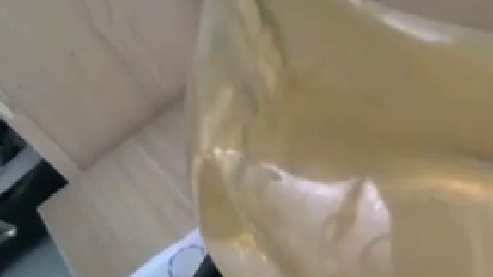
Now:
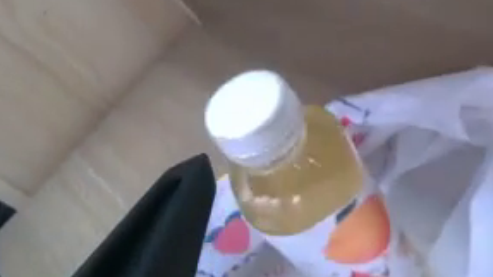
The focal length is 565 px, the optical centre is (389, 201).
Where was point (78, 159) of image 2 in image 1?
[134, 144]
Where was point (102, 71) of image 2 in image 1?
[169, 73]
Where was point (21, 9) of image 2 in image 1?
[117, 10]
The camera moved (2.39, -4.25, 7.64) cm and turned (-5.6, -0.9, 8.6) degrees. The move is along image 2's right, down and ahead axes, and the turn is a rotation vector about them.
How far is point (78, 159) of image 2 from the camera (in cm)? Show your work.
Match in image 1: (134, 144)
Lens distortion: small
Without the rotation = (134, 144) rotated by (5.6, 0.9, -8.6) degrees = (132, 127)
Parallax in x = 132 - 78 = 54 px
Pixels from centre = 132 - 389 = -257 px
Depth = (focal length × move right - pixels from centre × move ahead) / parallax = (565 × 2.39 - (-257) × 7.64) / 54 = (1350.35 - (-1963.48)) / 54 = 3313.83 / 54 = 61.4 cm
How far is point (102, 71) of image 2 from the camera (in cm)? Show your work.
Match in image 1: (169, 73)
Lens distortion: small
Without the rotation = (169, 73) rotated by (5.6, 0.9, -8.6) degrees = (153, 49)
Parallax in x = 153 - 102 = 51 px
Pixels from centre = 153 - 389 = -236 px
Depth = (focal length × move right - pixels from centre × move ahead) / parallax = (565 × 2.39 - (-236) × 7.64) / 51 = (1350.35 - (-1803.04)) / 51 = 3153.39 / 51 = 61.8 cm
